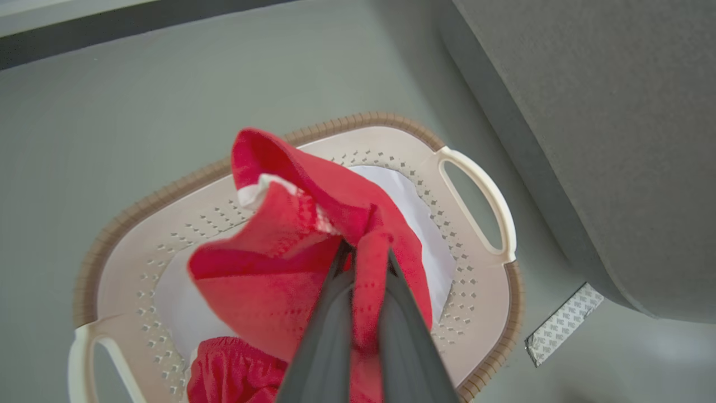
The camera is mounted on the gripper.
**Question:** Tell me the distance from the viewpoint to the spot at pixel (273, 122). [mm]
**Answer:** ~394 millimetres

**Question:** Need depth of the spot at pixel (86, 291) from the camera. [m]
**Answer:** ~0.160 metres

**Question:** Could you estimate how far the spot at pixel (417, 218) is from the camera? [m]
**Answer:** ~0.312 metres

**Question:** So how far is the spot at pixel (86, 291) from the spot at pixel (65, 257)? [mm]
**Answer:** ~215 millimetres

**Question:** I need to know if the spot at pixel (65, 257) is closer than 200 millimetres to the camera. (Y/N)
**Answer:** N

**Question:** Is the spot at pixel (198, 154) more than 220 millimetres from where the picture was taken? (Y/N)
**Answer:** Y

